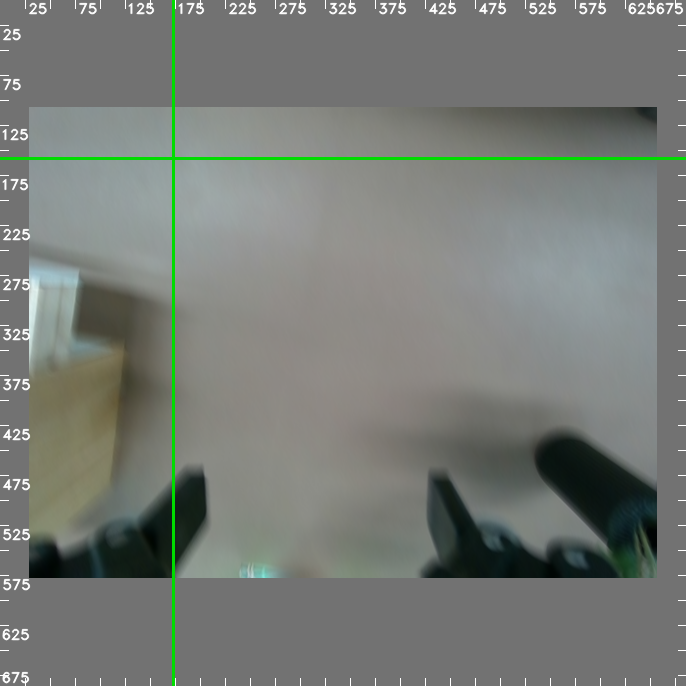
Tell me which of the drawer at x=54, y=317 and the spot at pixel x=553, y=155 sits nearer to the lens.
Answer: The drawer at x=54, y=317
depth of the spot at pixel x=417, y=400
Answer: ~620 millimetres
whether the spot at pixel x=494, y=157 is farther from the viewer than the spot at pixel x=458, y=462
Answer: No
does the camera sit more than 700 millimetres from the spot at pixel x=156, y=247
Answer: No
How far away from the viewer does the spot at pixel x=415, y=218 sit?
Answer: ~569 millimetres
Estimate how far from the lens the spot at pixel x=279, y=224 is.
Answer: ~571 millimetres
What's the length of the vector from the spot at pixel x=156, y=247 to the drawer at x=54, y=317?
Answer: ~182 millimetres
